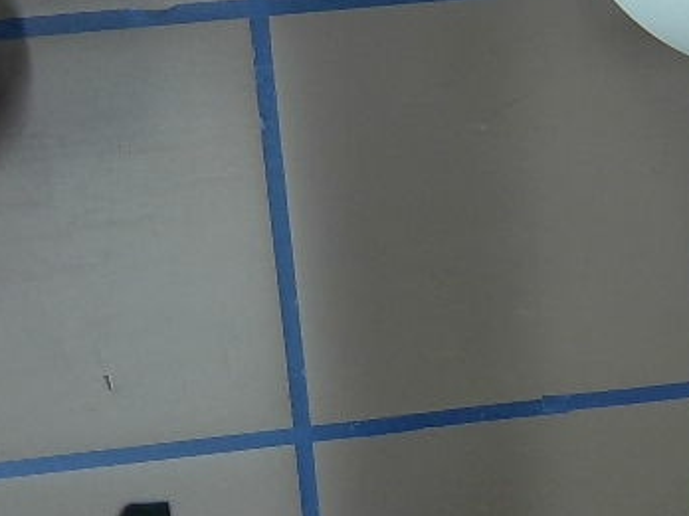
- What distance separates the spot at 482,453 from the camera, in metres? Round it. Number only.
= 0.53
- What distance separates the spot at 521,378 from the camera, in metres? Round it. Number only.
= 0.52
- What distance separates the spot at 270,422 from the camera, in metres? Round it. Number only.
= 0.52
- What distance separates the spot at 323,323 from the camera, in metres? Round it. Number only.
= 0.51
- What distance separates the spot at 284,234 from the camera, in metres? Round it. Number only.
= 0.49
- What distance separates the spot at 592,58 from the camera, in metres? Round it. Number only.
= 0.47
